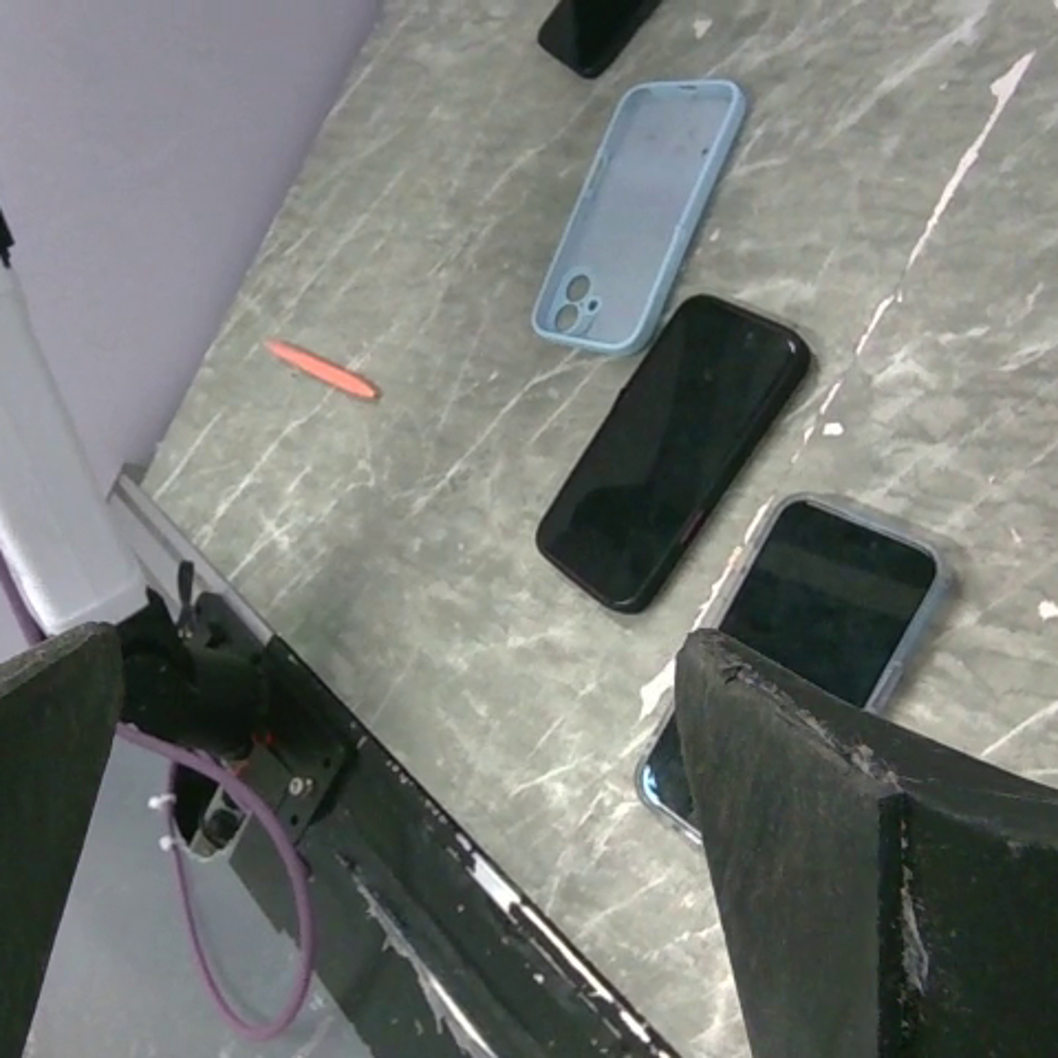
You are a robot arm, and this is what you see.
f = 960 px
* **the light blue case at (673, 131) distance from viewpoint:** 51.5 cm
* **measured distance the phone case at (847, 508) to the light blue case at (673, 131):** 23.9 cm
